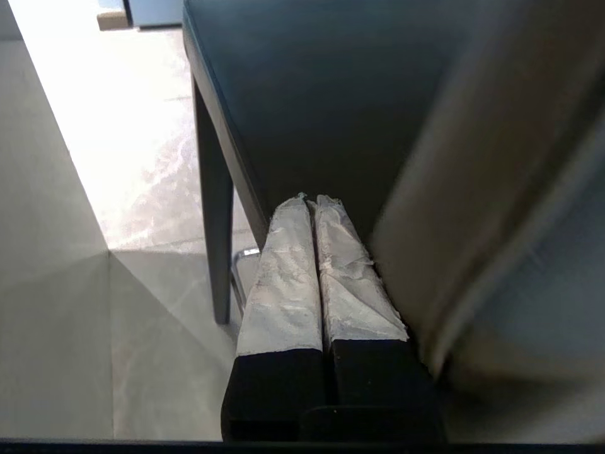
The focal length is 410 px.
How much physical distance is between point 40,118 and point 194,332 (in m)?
0.46

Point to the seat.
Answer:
[322, 94]

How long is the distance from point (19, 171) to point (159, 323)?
43.1 cm

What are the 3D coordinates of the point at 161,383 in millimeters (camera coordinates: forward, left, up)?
(709, 253, -280)

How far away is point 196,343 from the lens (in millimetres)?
768

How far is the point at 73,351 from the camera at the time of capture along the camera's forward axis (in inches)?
20.61

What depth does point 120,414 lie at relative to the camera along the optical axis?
666mm

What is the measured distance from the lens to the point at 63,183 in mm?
636

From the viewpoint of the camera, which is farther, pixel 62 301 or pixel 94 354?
pixel 94 354

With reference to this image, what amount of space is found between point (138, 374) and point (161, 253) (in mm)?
282

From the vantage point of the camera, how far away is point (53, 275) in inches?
19.64

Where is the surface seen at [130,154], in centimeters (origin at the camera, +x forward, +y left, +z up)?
(112.1, 48.7, 20.5)

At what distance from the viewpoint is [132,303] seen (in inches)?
31.90

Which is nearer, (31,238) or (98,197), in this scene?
(31,238)

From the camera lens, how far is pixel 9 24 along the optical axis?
0.49 metres

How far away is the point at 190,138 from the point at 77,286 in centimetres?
69.0

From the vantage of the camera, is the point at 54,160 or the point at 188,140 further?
the point at 188,140

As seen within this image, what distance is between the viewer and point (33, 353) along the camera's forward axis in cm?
39.1
